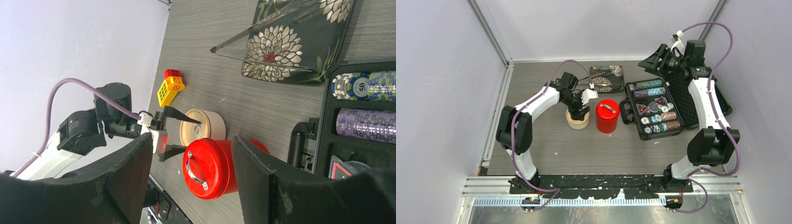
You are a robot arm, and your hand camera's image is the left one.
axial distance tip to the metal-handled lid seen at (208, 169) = 6.6 centimeters
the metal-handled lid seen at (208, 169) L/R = right
